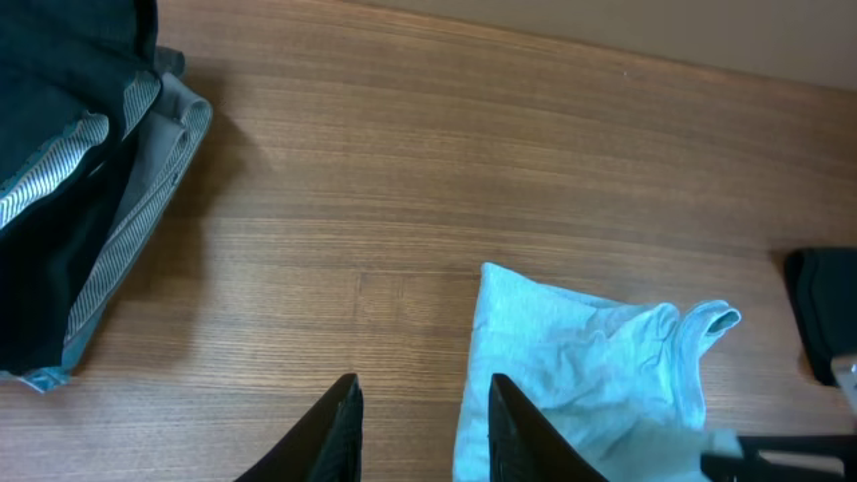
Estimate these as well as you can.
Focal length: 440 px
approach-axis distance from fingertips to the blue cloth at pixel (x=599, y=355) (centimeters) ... 19.8
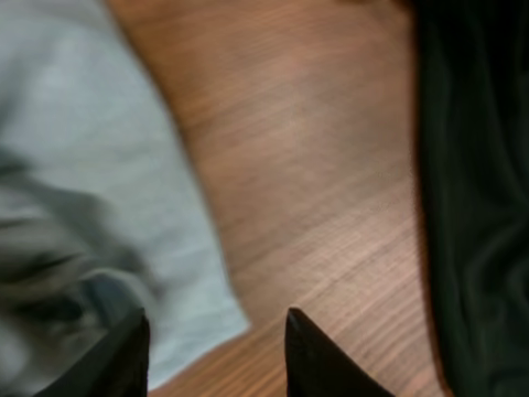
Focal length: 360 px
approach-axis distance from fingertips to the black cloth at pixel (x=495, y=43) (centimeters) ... 21.0
